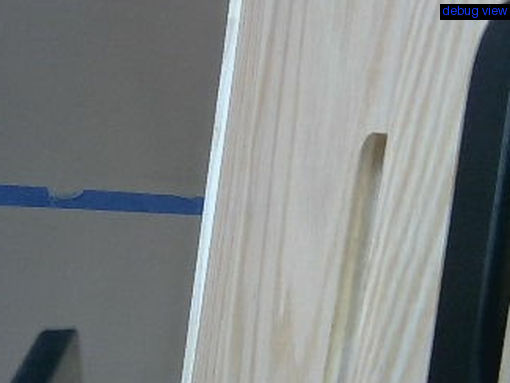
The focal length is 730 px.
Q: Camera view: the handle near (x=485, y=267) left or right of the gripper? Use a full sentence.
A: To grasp the handle near (x=485, y=267), the jaws have to slide right.
